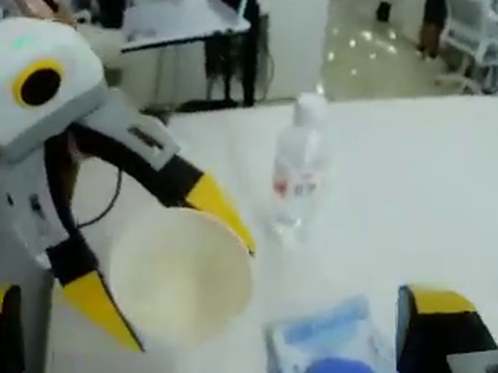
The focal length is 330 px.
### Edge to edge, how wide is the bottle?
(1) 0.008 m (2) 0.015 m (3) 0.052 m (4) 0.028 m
3

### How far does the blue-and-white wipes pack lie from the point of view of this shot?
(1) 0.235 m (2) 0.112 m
1

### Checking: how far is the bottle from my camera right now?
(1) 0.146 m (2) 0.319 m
2

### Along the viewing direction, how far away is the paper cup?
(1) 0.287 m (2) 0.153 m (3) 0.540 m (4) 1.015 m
2

